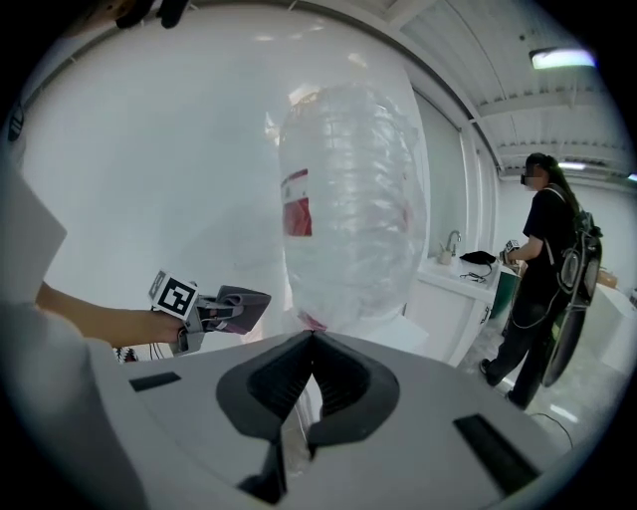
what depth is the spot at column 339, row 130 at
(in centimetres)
17.3 centimetres.
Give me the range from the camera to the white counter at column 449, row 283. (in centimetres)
62.5 centimetres.
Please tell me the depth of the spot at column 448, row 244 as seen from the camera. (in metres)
0.967 metres.
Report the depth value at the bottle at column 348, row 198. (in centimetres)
18.9 centimetres.
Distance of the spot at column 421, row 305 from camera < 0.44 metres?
Nope.
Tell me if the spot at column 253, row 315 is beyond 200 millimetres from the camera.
Yep.
